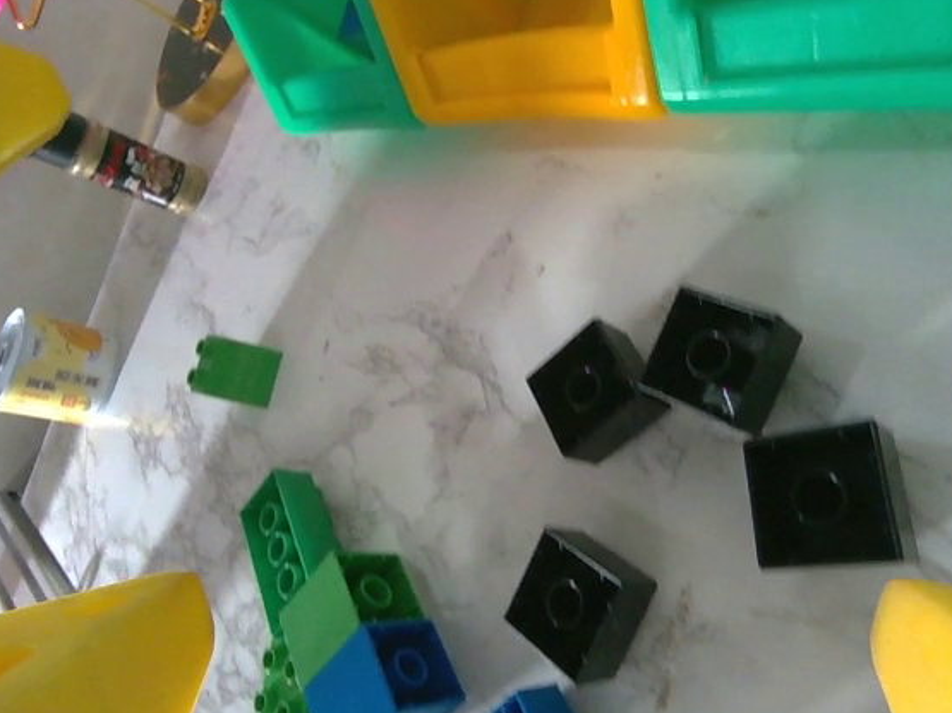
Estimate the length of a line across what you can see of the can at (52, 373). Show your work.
Physical size ≈ 7.2 cm
Edges: (45, 419), (62, 321)
Apparent size = √((62 − 45)² + (419 − 321)²) = 99 px
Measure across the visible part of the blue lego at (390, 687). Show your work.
Physical size ≈ 4.9 cm
Edges: (311, 710), (452, 669)
Apparent size = √((452 − 311)² + (710 − 669)²) = 147 px
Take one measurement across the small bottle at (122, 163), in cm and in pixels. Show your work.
Physical size ≈ 3.6 cm
Edges: (112, 187), (133, 138)
Apparent size = √((133 − 112)² + (187 − 138)²) = 53 px
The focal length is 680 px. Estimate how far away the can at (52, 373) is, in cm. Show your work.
Depth = focal length × physical size / apparent size = 680 × 7.2 / 99 = 49.5 cm
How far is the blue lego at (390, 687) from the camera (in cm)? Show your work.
Depth = focal length × physical size / apparent size = 680 × 4.9 / 147 = 22.7 cm
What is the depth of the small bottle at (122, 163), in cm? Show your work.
Depth = focal length × physical size / apparent size = 680 × 3.6 / 53 = 46.2 cm
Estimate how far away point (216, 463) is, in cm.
37.7
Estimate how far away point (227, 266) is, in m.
0.431
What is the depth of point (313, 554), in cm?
27.2
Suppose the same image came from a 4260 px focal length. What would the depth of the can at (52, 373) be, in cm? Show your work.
Depth = focal length × physical size / apparent size = 4260 × 7.2 / 99 = 309.8 cm
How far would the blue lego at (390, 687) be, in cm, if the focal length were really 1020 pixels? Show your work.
Depth = focal length × physical size / apparent size = 1020 × 4.9 / 147 = 34.0 cm
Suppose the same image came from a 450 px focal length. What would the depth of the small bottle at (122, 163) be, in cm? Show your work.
Depth = focal length × physical size / apparent size = 450 × 3.6 / 53 = 30.6 cm
